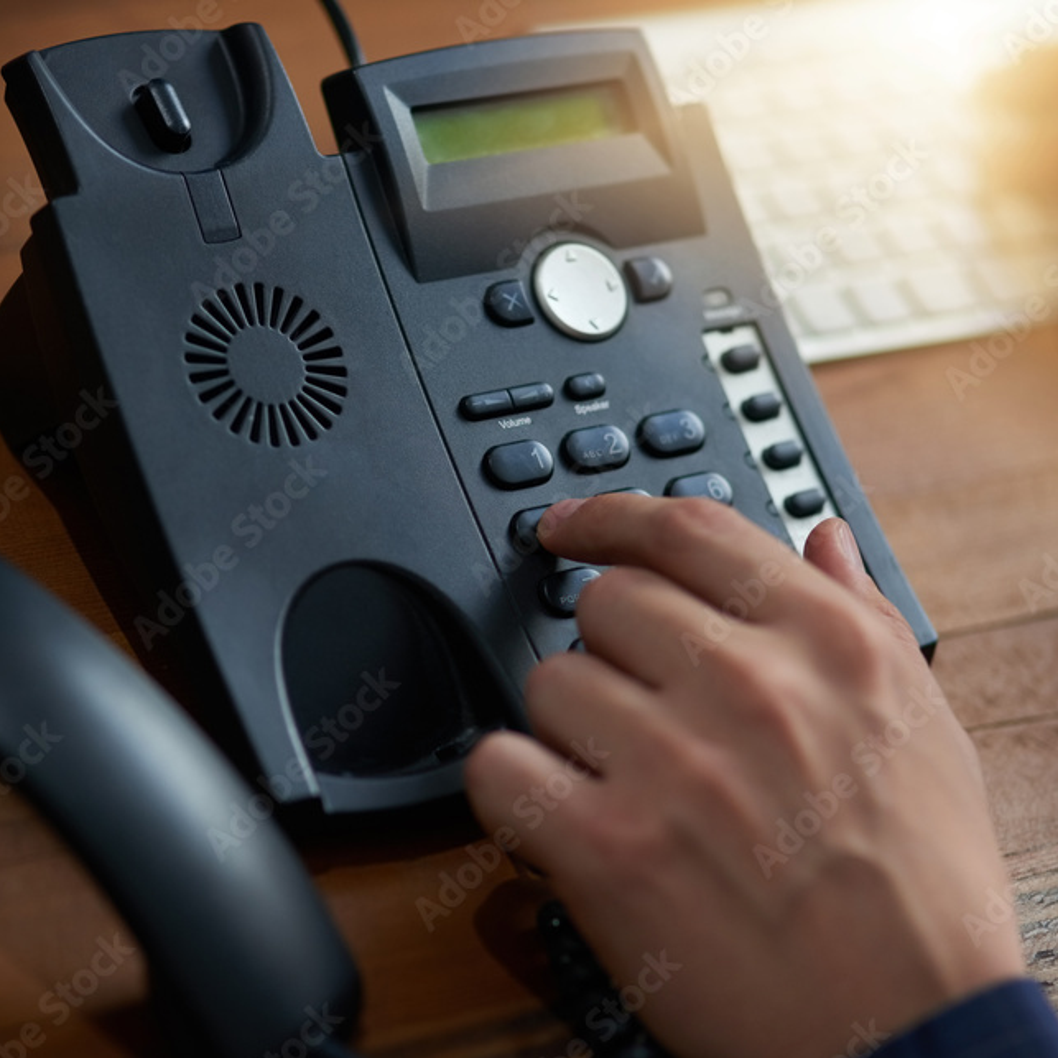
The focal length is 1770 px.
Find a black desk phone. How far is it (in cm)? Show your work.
Pixel: (394, 367)
Opposite edges: (25, 275), (861, 492)
Size in pixels = √((861 - 25)² + (492 - 275)²) = 864 px
Physical size ≈ 19.5 cm
Distance = focal length × physical size / size in pixels = 1770 × 19.5 / 864 = 39.9 cm
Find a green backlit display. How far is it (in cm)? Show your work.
Pixel: (519, 122)
Opposite edges: (417, 137), (621, 109)
Size in pixels = √((621 - 417)² + (137 - 109)²) = 206 px
Physical size ≈ 5.1 cm
Distance = focal length × physical size / size in pixels = 1770 × 5.1 / 206 = 43.8 cm
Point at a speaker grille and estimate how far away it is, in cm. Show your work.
Pixel: (273, 384)
Opposite edges: (204, 301), (329, 428)
Size in pixels = √((329 - 204)² + (428 - 301)²) = 178 px
Physical size ≈ 3.9 cm
Distance = focal length × physical size / size in pixels = 1770 × 3.9 / 178 = 38.8 cm
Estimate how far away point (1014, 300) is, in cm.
52.7
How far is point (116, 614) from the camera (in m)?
0.41
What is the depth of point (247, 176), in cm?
40.5
